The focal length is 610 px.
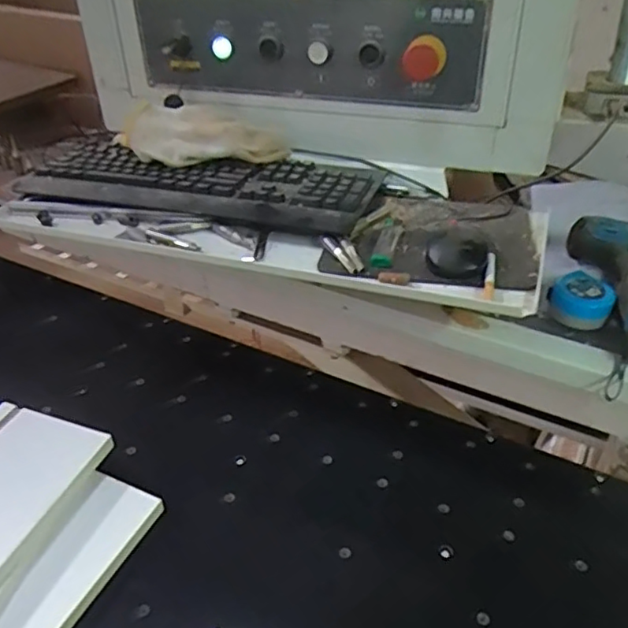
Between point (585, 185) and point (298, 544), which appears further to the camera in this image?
point (585, 185)

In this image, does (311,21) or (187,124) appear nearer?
(311,21)

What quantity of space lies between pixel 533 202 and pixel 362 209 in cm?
31.9

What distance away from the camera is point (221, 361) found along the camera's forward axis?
2.808 ft

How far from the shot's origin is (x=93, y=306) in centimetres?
102.2

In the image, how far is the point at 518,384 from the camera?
3.430 feet

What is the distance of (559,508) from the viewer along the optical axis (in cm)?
65.1

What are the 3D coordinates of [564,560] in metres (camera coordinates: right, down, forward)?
(0.250, 0.246, 0.604)

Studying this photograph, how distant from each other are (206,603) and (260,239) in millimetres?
375

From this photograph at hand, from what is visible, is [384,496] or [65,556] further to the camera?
[384,496]

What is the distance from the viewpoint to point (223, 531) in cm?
64.8

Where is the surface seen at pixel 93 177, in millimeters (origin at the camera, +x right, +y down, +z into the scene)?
(-300, -185, 823)

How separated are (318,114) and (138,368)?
42.8 centimetres

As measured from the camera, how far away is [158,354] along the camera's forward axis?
878mm

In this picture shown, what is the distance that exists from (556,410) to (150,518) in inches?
27.82

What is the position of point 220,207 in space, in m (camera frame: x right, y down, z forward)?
(-0.107, -0.121, 0.691)

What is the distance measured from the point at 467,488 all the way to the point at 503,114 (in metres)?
0.424

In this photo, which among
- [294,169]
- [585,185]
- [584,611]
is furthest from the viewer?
[585,185]

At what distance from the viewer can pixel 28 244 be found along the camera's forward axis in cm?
215.7

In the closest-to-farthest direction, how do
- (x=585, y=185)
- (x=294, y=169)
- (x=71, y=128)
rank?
1. (x=294, y=169)
2. (x=585, y=185)
3. (x=71, y=128)

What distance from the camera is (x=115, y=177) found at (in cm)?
80.0

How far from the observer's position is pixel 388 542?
2.058 ft

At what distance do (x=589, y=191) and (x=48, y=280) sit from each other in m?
0.900
